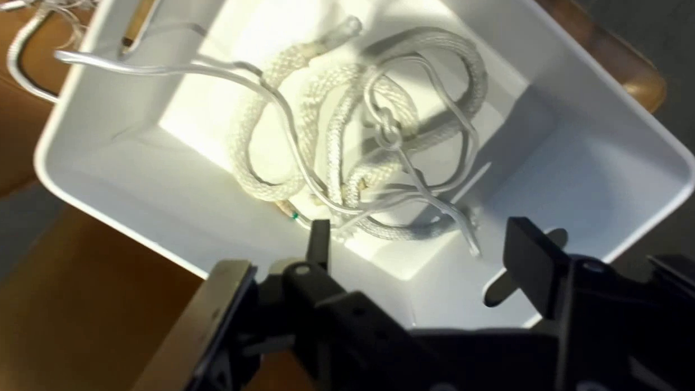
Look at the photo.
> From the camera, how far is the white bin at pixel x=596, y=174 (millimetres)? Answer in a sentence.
The white bin at pixel x=596, y=174 has a depth from the camera of 358 millimetres.
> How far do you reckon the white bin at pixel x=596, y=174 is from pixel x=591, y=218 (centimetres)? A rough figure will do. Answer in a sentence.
The direct distance between the white bin at pixel x=596, y=174 and pixel x=591, y=218 works out to 4 centimetres.
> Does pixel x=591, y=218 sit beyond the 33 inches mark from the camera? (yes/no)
No
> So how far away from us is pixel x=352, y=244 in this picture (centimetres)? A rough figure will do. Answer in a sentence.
In this image, the depth of pixel x=352, y=244 is roughly 50 centimetres.
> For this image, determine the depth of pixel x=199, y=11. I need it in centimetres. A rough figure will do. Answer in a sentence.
In this image, the depth of pixel x=199, y=11 is roughly 36 centimetres.
